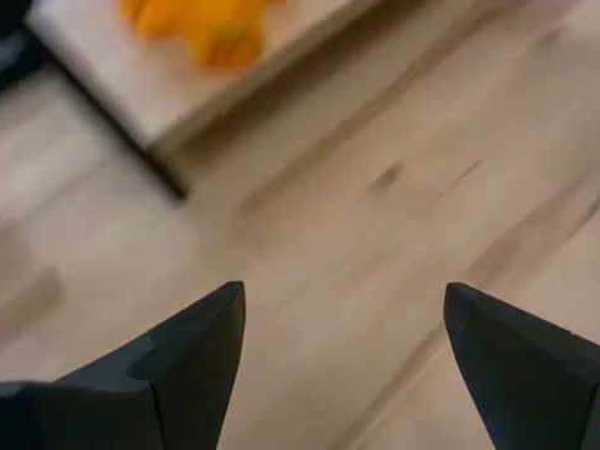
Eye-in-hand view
The spot at [429, 235] appears at a camera distance of 19.0 cm.
Along the camera's viewing axis, the spot at [110, 239] is 22.4 cm out.
The depth of the spot at [23, 126] is 29.3 cm.
The camera depth at the spot at [109, 418] is 4.8 cm.
The spot at [471, 134] lies at roughly 21.6 cm from the camera.
